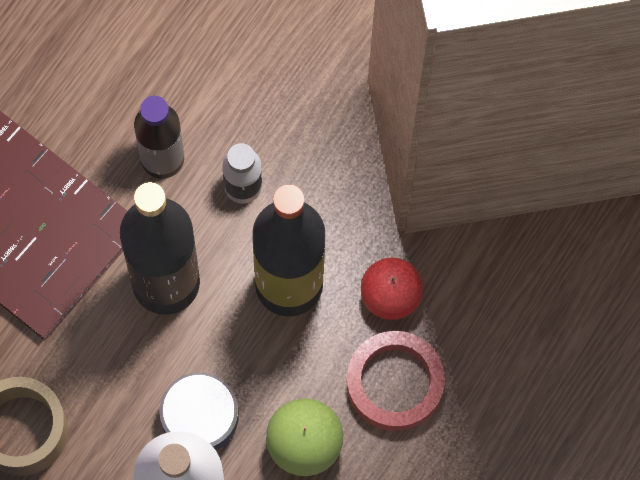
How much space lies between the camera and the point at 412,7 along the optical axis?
2045 mm

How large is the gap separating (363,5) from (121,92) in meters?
0.30

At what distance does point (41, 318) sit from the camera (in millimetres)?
2472

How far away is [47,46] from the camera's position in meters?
2.58

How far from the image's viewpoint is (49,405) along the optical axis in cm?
241.3

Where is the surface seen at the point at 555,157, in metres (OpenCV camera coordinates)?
(0.247, -0.087, 2.357)

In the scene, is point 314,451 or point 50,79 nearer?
point 314,451

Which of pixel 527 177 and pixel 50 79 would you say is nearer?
pixel 527 177

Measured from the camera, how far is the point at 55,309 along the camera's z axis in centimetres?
247.5

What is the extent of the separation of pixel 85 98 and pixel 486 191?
0.48 m

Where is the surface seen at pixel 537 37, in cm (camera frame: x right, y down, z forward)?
(19.5, -18.2, 201.6)

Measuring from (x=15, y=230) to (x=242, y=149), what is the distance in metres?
0.28

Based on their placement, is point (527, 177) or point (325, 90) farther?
point (325, 90)

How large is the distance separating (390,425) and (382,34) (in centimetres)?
42.6

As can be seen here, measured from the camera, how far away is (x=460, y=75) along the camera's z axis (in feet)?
6.80

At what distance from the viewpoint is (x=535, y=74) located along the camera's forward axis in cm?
210.6

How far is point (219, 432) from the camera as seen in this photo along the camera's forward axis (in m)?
2.42
